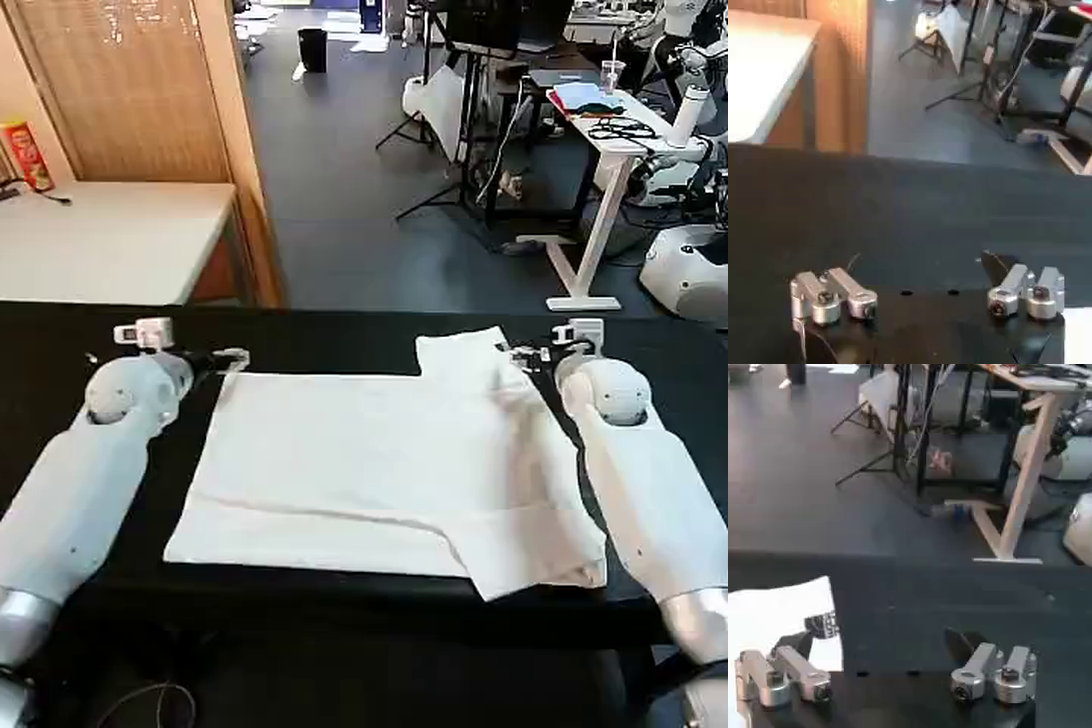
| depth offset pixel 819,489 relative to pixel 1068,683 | 1909 mm. |
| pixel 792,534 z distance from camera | 1763 mm. |
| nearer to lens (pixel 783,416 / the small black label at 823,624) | The small black label at 823,624. |
